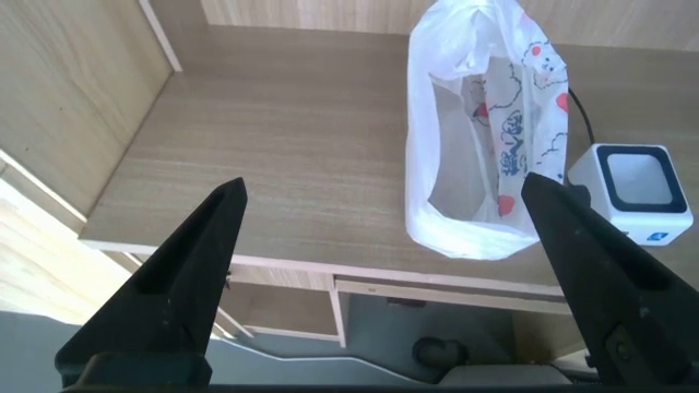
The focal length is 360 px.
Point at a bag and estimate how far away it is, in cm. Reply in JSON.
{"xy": [486, 67], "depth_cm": 54.0}
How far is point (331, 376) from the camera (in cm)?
99.5
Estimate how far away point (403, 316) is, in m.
1.081
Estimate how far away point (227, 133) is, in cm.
53.6
